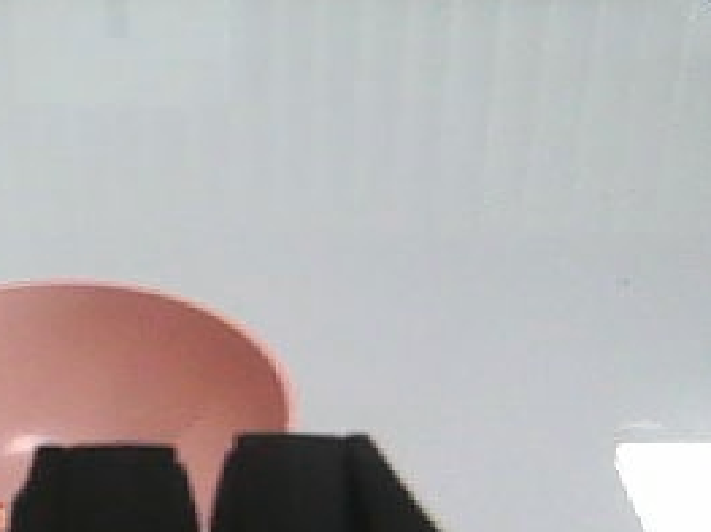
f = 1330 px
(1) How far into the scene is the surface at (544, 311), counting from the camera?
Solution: About 52.9 centimetres.
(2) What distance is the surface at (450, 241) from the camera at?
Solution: About 57.5 centimetres.
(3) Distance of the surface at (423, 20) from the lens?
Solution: About 83.1 centimetres.
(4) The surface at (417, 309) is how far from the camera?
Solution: About 52.3 centimetres.
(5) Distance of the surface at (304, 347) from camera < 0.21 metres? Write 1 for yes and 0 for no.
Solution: 0
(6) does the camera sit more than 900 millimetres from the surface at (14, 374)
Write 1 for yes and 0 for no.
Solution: 0
